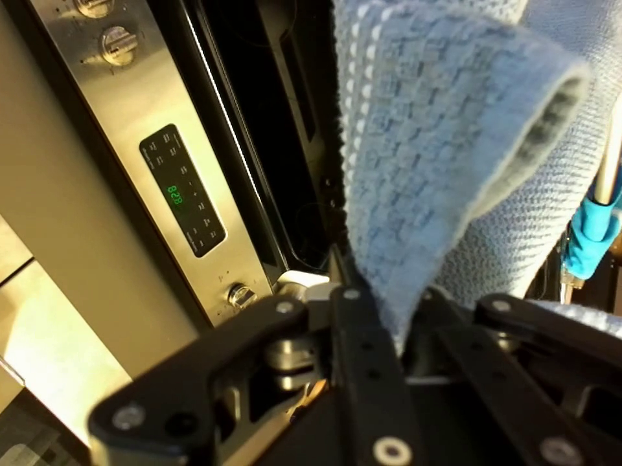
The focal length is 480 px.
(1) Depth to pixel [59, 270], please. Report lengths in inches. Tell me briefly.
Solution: Roughly 29.0 in.
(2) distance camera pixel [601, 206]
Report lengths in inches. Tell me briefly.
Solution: Maybe 30.9 in.
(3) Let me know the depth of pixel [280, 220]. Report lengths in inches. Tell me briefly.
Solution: Roughly 41.9 in.
